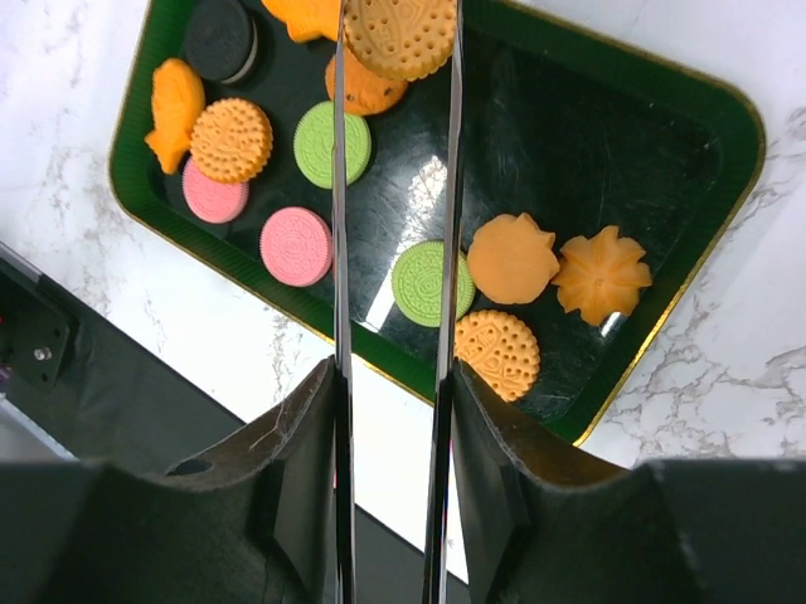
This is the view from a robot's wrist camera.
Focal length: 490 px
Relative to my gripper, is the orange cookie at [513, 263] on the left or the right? right
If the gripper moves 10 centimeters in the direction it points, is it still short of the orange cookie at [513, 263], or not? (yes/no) no
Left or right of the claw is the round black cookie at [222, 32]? left
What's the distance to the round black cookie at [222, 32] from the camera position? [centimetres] 26.9 centimeters
